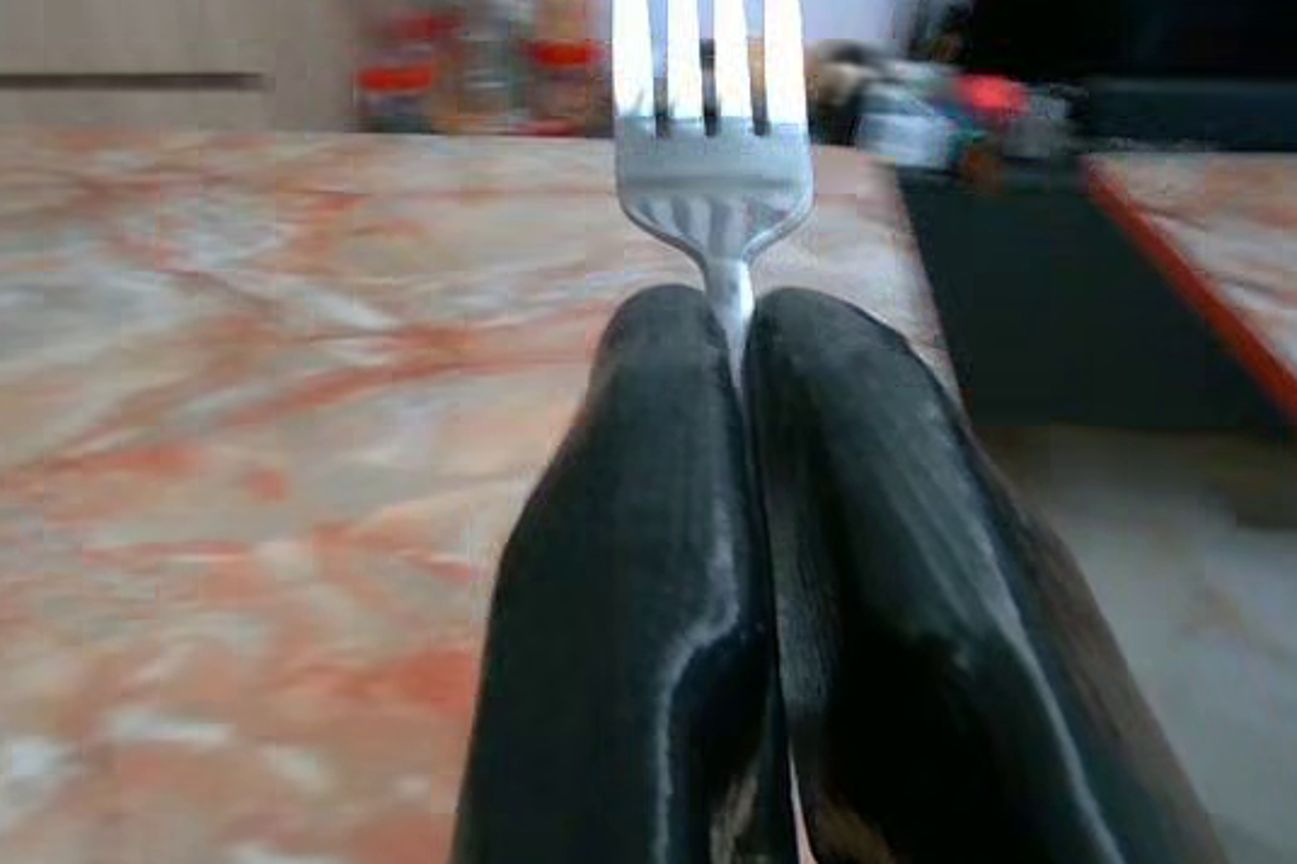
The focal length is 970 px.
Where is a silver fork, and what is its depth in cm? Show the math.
Position in the image: (722, 192)
Opposite edges: (614, 134), (808, 123)
Apparent span = sqrt((808 - 614)**2 + (134 - 123)**2) = 194 px
Real span ~ 2.4 cm
Depth = focal length * real span / apparent span = 970 * 2.4 / 194 = 12.0 cm
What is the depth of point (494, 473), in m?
0.367
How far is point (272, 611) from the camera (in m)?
0.300
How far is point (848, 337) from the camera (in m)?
0.080
